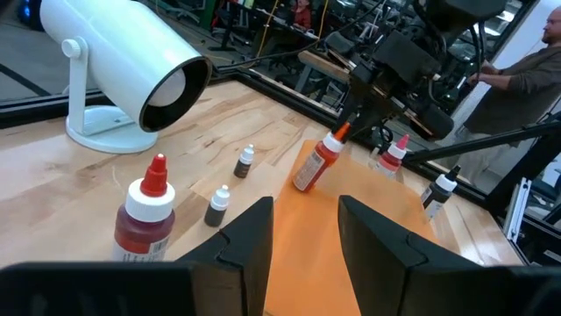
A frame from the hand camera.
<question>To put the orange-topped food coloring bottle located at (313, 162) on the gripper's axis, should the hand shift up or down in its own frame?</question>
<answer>Go down.</answer>
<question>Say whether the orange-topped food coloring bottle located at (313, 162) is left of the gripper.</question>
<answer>no</answer>
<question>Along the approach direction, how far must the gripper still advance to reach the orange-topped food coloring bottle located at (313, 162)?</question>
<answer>Around 27.9 cm forward.</answer>
